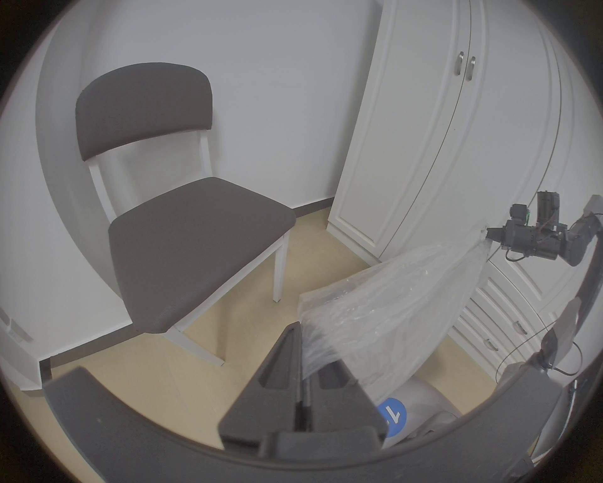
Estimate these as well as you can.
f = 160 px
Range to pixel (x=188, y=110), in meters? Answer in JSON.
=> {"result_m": 0.313}
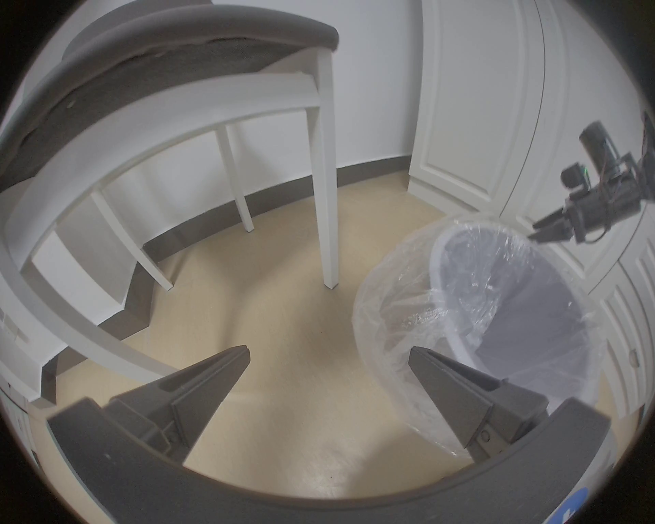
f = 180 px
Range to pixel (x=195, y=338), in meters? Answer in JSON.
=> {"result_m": 0.332}
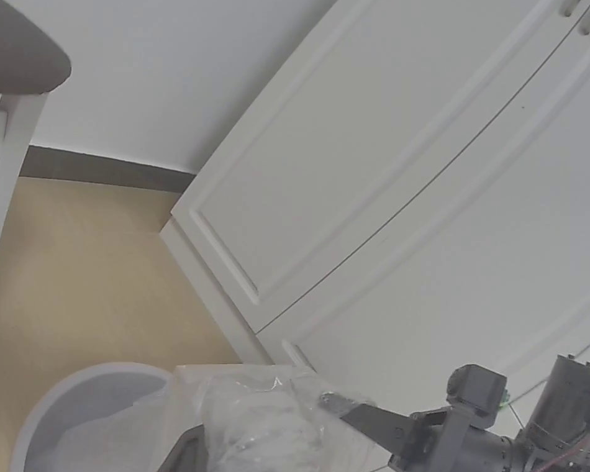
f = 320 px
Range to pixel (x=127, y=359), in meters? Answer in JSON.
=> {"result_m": 0.509}
